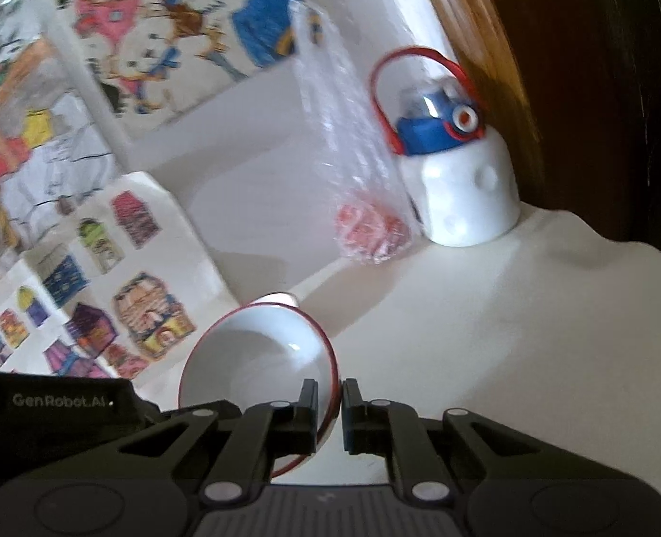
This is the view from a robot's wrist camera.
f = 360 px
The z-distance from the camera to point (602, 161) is 13.3 in.
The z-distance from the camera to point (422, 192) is 12.0 in.
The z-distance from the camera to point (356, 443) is 3.6 in.
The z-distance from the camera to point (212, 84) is 12.5 in.
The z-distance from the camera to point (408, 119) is 11.1 in.
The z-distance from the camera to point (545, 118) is 11.5 in.
